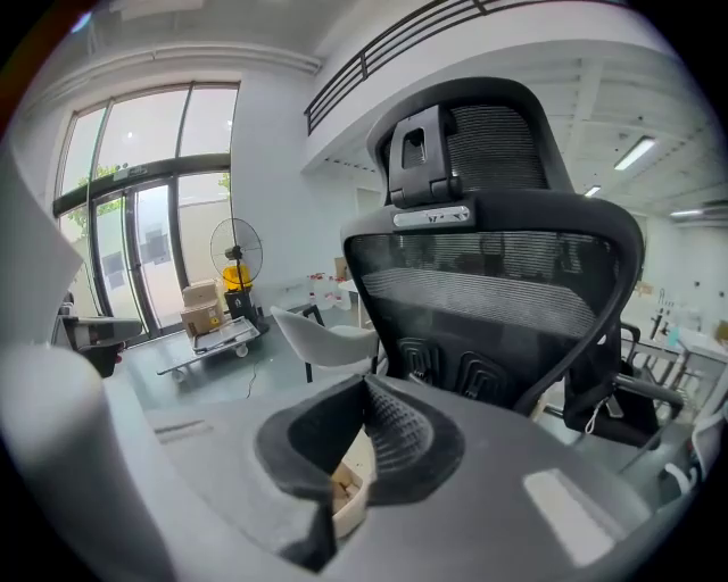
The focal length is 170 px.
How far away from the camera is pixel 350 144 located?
2.366m

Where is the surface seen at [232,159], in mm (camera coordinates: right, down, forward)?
(-2096, -2060, 1897)

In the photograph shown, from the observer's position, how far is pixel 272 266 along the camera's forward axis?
2599 mm

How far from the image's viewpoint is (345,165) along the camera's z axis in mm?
3176

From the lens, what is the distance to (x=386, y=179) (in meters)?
0.299

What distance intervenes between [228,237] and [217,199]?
71.0cm

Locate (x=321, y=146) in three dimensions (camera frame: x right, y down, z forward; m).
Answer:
(-0.645, -2.083, 2.004)

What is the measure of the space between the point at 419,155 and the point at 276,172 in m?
3.281

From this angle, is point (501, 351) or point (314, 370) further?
point (314, 370)

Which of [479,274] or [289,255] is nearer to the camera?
[479,274]

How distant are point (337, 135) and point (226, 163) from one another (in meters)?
1.956

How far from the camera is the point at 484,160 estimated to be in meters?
0.154

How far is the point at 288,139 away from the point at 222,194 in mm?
1511

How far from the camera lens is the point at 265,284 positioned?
2.556 m

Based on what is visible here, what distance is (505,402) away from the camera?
285mm

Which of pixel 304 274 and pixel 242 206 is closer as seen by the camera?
pixel 242 206

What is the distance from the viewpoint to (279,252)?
8.679ft

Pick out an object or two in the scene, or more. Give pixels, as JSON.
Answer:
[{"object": "bin", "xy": [349, 491]}]
